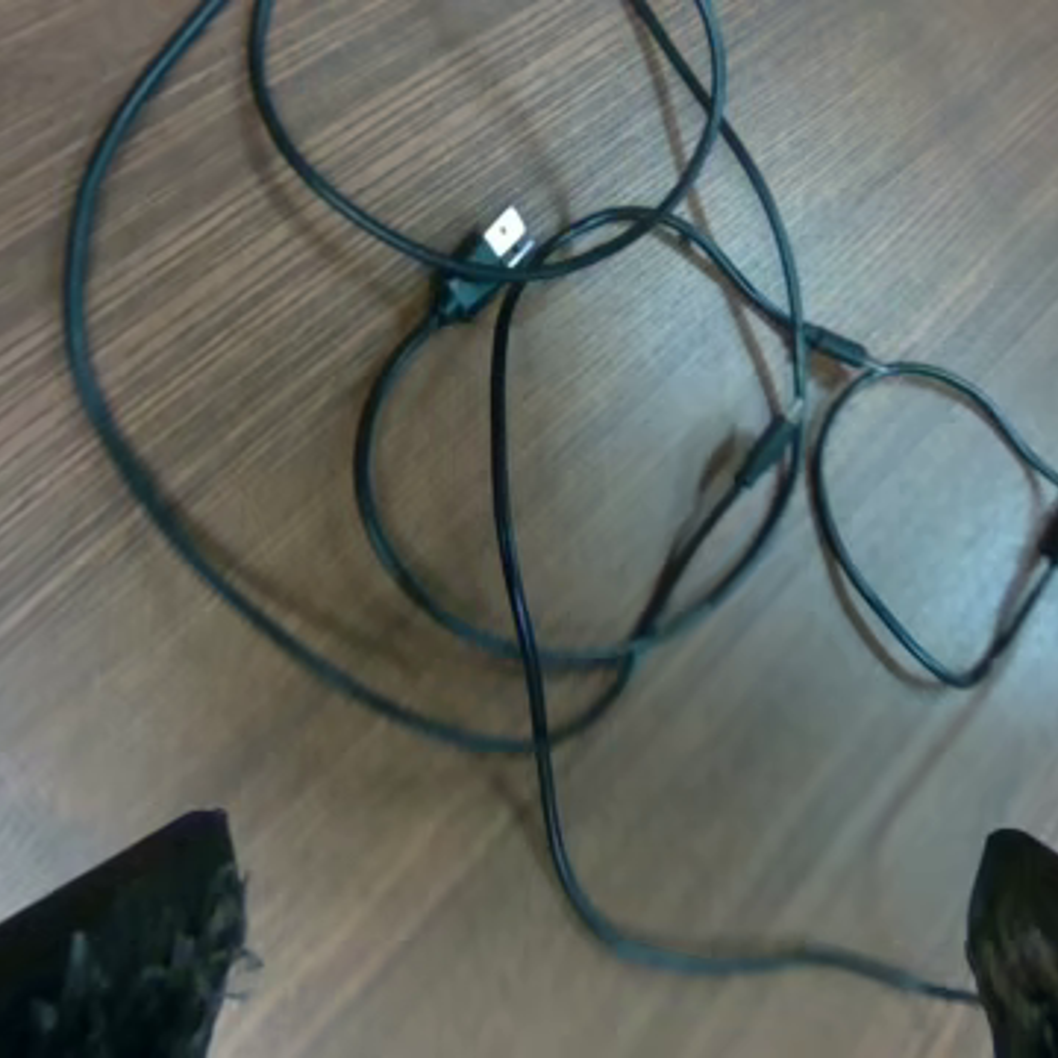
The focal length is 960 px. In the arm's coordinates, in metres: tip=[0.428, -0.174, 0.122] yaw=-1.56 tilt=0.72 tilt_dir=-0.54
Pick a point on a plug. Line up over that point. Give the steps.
Plug: pixel (504, 245)
Spot straight below the gripper: (366, 752)
Error right in the picture ≈ 0.027 m
Error up in the picture ≈ 0.125 m
Picture right, in the arm's axes = (cos(yaw), sin(yaw)) = (cos(-1.56), sin(-1.56)) = (0.011, -1.000)
Picture up, in the arm's axes = (-sin(yaw), cos(yaw)) = (1.000, 0.011)
Move = error right * picture right + error up * picture up = 0.027 * (0.011, -1.000) + 0.125 * (1.000, 0.011) = (0.125, -0.026) m
Goal = tip + move = (0.428, -0.174) + (0.125, -0.026) = (0.553, -0.200) m
Length of the move = sqrt(0.125^2 + (-0.026)^2) = 0.128 m
Lined up to begin with (within 0.02 m)? 0.128 >= 0.02, so no
